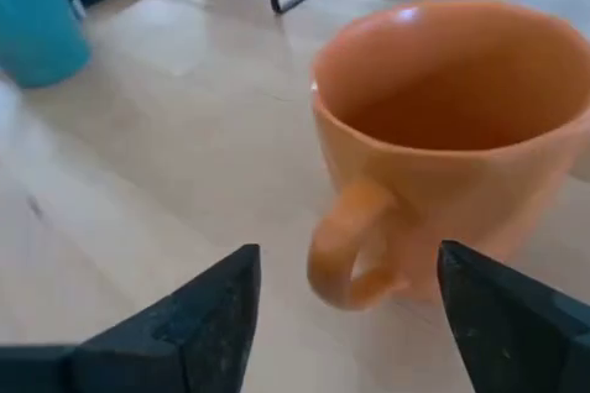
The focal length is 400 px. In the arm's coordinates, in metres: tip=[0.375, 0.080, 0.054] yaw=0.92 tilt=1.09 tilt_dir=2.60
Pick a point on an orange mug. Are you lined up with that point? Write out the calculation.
Orange mug: at (459, 82)
Where the gripper would land if lowered vertically: (352, 263)
Error right in the image ≈ 0.049 m
Error up in the image ≈ 0.086 m
Image right, in the arm's axes = (cos(yaw), sin(yaw)) = (cos(0.92), sin(0.92)) = (0.606, 0.796)
Image up, in the arm's axes = (-sin(yaw), cos(yaw)) = (-0.796, 0.606)
Move = error right × image right + error up × image up = 0.049 × (0.606, 0.796) + 0.086 × (-0.796, 0.606) = (-0.039, 0.091) m
Target = tip + move = (0.375, 0.080) + (-0.039, 0.091) = (0.336, 0.171) m
Distance to move = √((-0.039)² + 0.091²) = 0.099 m
Lined up (within 0.02 m)? 0.099 ≥ 0.02, so no
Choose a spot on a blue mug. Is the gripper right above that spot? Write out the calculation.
Blue mug: at (6, 6)
Where the gripper would land if lowered vertically: (352, 263)
Error right in the image ≈ -0.266 m
Error up in the image ≈ 0.269 m
Image right, in the arm's axes = (cos(yaw), sin(yaw)) = (cos(0.92), sin(0.92)) = (0.606, 0.796)
Image up, in the arm's axes = (-sin(yaw), cos(yaw)) = (-0.796, 0.606)
Move = error right × image right + error up × image up = -0.266 × (0.606, 0.796) + 0.269 × (-0.796, 0.606) = (-0.375, -0.049) m
Target = tip + move = (0.375, 0.080) + (-0.375, -0.049) = (0.000, 0.031) m
Distance to move = √((-0.375)² + (-0.049)²) = 0.378 m
Lined up (within 0.02 m)? 0.378 ≥ 0.02, so no
